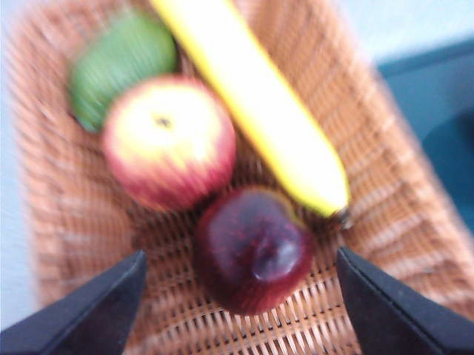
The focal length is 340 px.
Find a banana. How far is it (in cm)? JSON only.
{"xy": [252, 96], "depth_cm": 19.7}
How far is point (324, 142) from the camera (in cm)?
19.4
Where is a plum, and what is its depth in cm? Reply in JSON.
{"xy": [252, 255], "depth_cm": 14.9}
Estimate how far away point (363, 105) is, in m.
0.188
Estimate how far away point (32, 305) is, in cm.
21.1
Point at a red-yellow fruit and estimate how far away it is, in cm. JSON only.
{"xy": [169, 140], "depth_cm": 16.2}
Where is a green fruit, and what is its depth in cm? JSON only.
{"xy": [122, 63], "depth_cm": 19.8}
